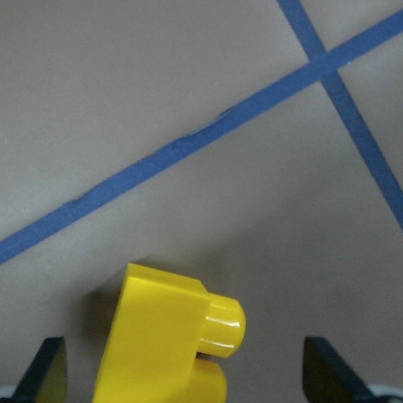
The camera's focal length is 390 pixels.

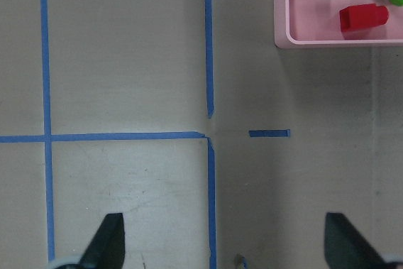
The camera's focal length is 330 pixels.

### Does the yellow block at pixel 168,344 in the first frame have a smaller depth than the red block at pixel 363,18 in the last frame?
Yes.

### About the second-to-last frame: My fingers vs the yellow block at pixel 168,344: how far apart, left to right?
0.008 meters left.

